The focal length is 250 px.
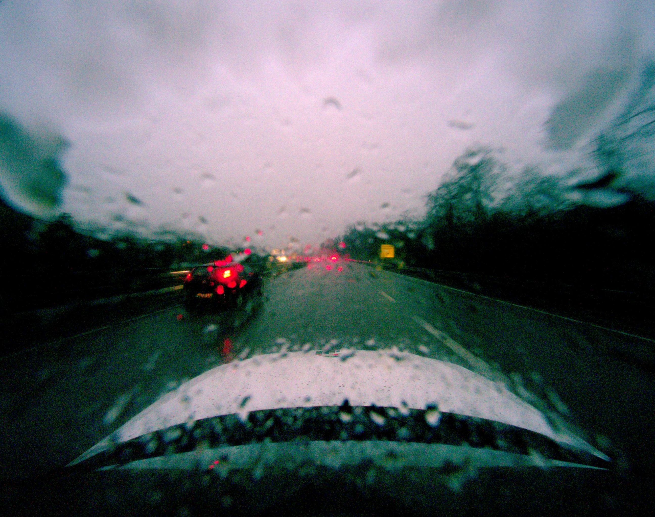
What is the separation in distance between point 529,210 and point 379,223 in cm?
2305

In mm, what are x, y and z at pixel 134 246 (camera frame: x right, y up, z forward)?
(-21541, 1120, 26675)

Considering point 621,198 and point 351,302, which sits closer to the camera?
point 351,302

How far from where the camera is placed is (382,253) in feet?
143

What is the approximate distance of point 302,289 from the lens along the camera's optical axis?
39.7 ft

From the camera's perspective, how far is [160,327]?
458 centimetres

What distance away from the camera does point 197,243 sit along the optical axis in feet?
127

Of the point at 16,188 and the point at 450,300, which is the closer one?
the point at 450,300

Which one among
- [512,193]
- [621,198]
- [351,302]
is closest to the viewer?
[351,302]

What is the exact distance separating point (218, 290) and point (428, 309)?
5.77 metres

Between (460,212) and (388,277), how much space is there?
50.4 feet

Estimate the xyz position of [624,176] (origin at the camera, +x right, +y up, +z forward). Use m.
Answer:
(26.33, 7.19, 22.05)

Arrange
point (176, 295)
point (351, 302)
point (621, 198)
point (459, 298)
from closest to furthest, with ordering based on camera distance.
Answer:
point (176, 295) < point (351, 302) < point (459, 298) < point (621, 198)

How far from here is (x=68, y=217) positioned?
21020 millimetres

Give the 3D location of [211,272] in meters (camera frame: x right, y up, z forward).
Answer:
(-3.02, -0.37, 6.13)

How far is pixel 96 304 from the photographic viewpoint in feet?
22.8

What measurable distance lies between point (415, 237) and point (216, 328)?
4084 centimetres

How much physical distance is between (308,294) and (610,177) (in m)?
30.6

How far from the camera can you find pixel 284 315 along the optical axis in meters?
6.56

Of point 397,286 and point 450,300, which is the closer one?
point 450,300

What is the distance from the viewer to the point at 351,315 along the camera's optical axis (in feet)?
21.4

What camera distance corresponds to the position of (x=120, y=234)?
998 inches

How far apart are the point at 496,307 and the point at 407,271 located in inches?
1421
